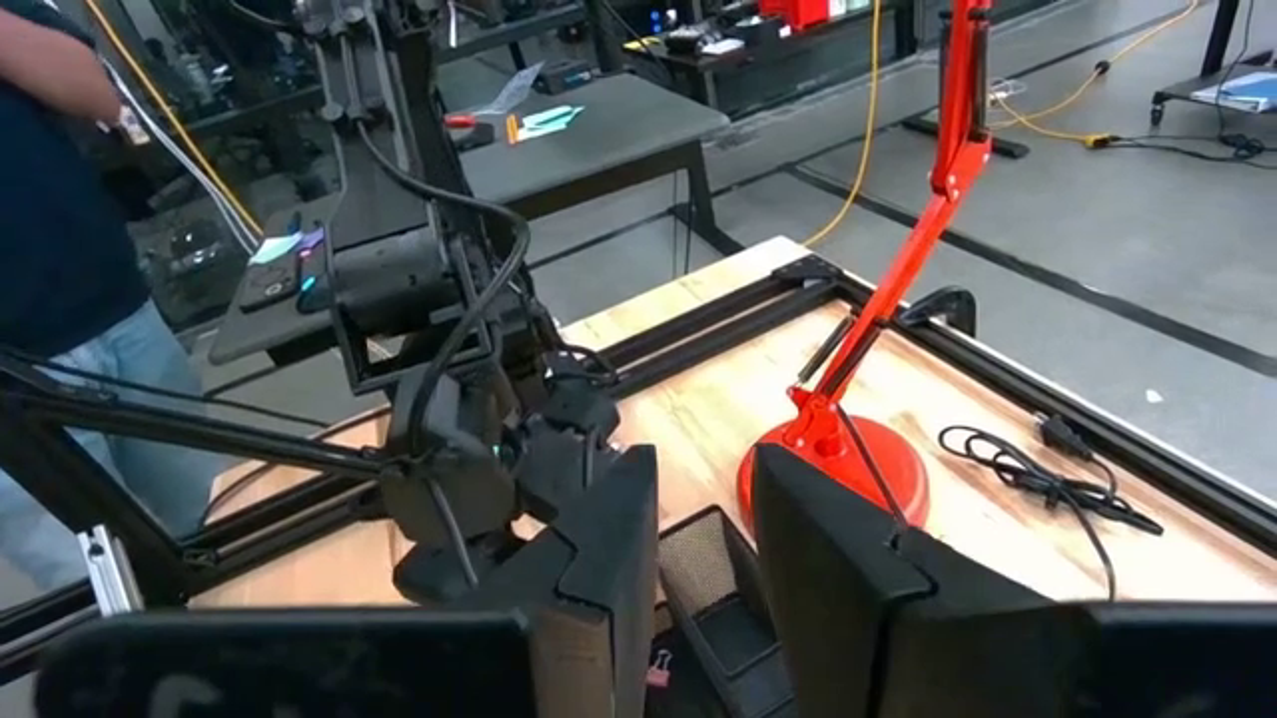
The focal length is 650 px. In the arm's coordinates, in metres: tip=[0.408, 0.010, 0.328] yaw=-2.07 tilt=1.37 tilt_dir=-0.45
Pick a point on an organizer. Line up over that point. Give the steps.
Organizer: pixel (711, 597)
Where the gripper would land: below the image
Offset right in the image ≈ -0.044 m
Offset up in the image ≈ 0.211 m
Image right, in the arm's axes = (cos(yaw), sin(yaw)) = (cos(-2.07), sin(-2.07)) = (-0.479, -0.878)
Image up, in the arm's axes = (-sin(yaw), cos(yaw)) = (0.878, -0.479)
Move = offset right * image right + offset up * image up = -0.044 * (-0.479, -0.878) + 0.211 * (0.878, -0.479) = (0.206, -0.062) m
Target = tip + move = (0.408, 0.010) + (0.206, -0.062) = (0.614, -0.052) m
Length of the move = sqrt(0.206^2 + (-0.062)^2) = 0.215 m
Lined up to begin with (within 0.02 m)? 0.215 >= 0.02, so no
